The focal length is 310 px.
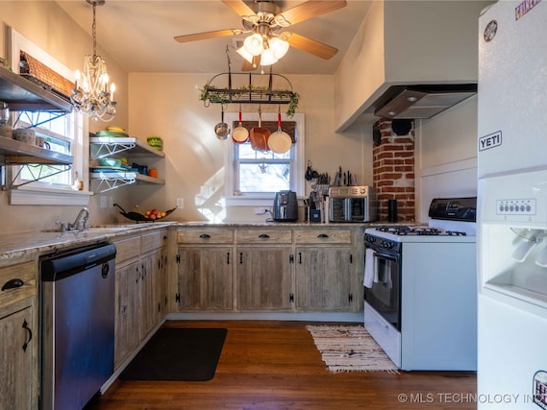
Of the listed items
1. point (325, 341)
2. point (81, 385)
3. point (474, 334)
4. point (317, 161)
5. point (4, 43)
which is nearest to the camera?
point (81, 385)

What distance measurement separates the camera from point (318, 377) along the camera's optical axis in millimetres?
1987

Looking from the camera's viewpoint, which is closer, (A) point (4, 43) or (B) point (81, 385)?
(B) point (81, 385)

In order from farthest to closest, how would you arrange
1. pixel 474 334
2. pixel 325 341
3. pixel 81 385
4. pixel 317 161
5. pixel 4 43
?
pixel 317 161
pixel 325 341
pixel 474 334
pixel 4 43
pixel 81 385

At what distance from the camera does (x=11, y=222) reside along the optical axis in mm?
1777

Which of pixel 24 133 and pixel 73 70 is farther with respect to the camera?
pixel 73 70

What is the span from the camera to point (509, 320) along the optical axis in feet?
3.30

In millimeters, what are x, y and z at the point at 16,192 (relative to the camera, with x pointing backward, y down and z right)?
(-1797, -74, -1527)

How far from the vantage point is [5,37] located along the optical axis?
5.77ft

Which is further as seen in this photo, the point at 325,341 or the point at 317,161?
the point at 317,161

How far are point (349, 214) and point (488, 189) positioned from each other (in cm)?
200

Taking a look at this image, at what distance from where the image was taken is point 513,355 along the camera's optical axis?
998mm

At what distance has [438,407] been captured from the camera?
5.72 ft

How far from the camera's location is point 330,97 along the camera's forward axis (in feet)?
11.7

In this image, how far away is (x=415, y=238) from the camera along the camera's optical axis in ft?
6.88

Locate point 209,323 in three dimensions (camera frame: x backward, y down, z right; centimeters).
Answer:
(-288, 111, -61)

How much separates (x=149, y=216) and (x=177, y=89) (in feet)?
4.85

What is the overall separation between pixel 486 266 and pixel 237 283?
2.16 metres

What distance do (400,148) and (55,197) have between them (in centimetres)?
311

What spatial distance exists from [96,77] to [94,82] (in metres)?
0.04

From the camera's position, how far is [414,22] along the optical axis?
212 centimetres

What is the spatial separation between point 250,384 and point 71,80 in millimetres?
2583

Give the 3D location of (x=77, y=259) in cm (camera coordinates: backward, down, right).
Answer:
(-140, 25, -91)
